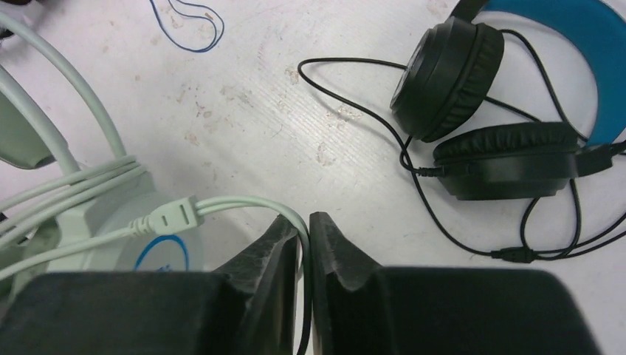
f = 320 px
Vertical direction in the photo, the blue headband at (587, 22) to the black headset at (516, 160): down.
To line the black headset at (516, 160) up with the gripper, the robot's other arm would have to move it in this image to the left.
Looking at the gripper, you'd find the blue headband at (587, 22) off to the right in this shot.
